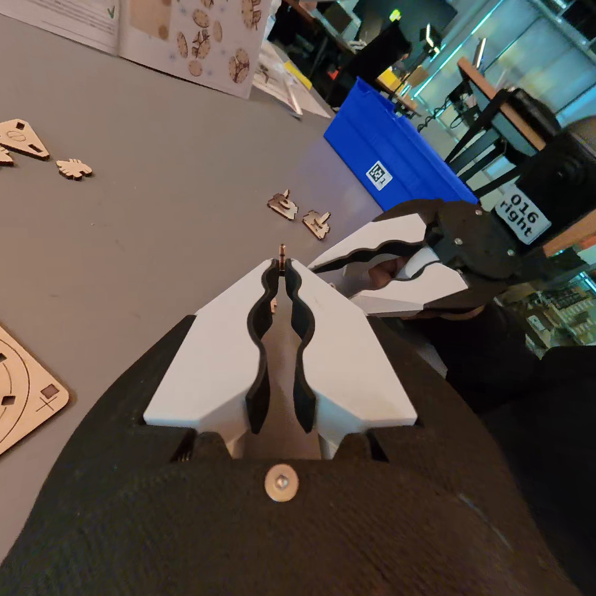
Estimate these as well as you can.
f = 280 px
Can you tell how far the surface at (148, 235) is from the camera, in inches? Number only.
6.9
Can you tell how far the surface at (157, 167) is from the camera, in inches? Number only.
8.3
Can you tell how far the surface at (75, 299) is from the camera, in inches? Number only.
5.2
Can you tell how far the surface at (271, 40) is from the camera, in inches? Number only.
92.8
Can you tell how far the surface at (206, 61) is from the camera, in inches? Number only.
12.5
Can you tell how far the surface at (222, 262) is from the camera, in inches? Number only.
8.0
